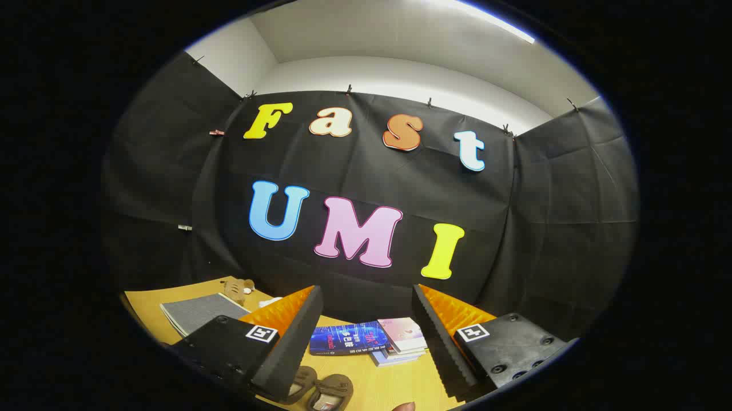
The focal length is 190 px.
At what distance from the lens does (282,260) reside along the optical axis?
33.27 inches

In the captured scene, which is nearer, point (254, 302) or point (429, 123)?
point (254, 302)

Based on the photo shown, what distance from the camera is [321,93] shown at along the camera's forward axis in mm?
965

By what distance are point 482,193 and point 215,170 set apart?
1.662 meters

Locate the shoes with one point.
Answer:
[320, 391]

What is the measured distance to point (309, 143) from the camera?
0.911 metres

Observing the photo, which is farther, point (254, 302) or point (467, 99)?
point (467, 99)

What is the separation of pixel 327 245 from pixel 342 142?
1.950 ft

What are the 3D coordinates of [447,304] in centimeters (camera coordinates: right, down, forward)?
(5.1, 7.1, 10.4)

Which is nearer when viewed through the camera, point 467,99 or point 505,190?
point 505,190

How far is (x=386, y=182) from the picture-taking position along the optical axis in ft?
2.874

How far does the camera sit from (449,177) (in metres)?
0.879

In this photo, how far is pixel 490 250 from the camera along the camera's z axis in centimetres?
84.0

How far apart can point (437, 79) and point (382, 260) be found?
1.514 m

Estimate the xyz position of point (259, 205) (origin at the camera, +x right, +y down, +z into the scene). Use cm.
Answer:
(-59.0, -4.4, 87.7)

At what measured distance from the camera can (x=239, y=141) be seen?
3.085ft

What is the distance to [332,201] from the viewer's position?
86.4cm

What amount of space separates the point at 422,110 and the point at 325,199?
2.706 ft
